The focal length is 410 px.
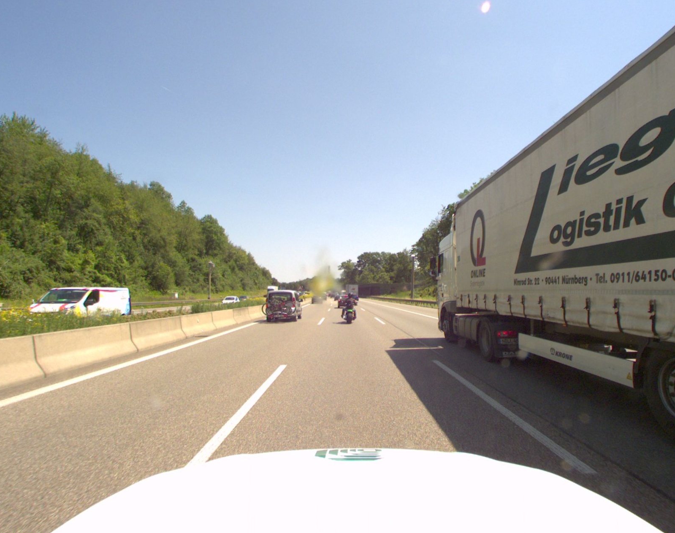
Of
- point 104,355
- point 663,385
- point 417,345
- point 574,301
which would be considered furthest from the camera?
point 417,345

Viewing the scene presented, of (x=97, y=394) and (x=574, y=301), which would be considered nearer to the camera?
(x=574, y=301)

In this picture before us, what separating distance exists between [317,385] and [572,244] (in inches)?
172

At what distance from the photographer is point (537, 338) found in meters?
6.78

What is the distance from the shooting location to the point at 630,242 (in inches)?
176

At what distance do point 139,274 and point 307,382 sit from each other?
74714mm

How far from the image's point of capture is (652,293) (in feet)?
13.4

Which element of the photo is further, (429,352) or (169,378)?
(429,352)

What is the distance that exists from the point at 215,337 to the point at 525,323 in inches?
442

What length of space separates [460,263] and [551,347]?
214 inches

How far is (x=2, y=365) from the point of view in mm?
7039

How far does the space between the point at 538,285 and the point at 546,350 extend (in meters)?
1.38

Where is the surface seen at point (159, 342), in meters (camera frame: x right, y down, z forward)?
(-5.46, 2.33, 12.61)

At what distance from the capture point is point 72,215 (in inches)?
2442

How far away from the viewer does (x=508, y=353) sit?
801 cm

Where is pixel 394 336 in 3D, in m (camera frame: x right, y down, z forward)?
(2.08, 2.52, 14.48)

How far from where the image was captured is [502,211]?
26.6ft

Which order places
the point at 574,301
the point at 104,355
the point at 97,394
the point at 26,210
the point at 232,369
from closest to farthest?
the point at 574,301
the point at 97,394
the point at 232,369
the point at 104,355
the point at 26,210

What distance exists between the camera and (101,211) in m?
69.7

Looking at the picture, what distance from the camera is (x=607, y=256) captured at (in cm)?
482

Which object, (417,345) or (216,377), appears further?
(417,345)

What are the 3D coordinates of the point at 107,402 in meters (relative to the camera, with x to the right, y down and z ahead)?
(-3.33, 1.97, 5.89)

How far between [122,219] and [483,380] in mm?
79900
